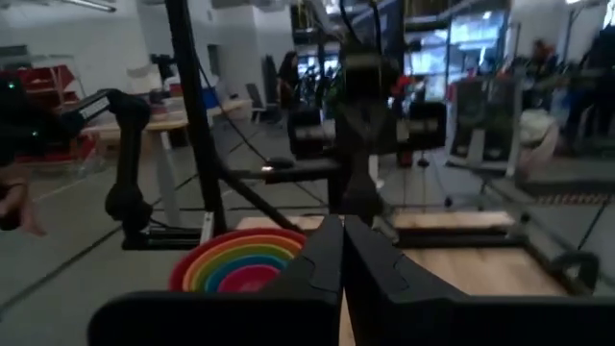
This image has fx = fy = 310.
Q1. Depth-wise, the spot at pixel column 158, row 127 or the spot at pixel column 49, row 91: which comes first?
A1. The spot at pixel column 158, row 127

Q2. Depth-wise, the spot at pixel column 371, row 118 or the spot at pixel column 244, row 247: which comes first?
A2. The spot at pixel column 371, row 118

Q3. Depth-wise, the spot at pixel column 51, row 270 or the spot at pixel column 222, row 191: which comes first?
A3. The spot at pixel column 222, row 191

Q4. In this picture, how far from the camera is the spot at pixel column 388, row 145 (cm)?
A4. ~35.8 centimeters

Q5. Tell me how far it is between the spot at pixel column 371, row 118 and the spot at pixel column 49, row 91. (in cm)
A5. ~507.4 centimeters

